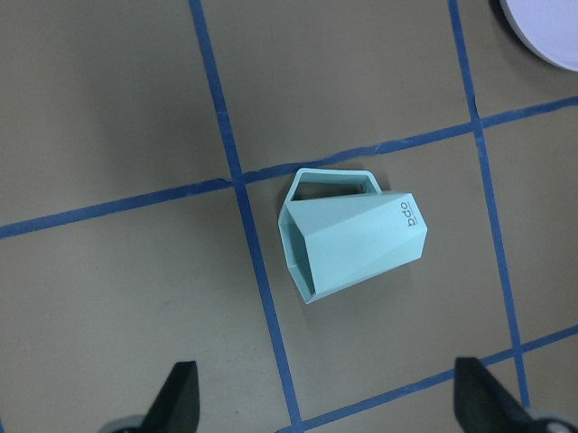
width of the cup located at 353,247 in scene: 12.0 cm
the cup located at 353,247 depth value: 31.6 cm
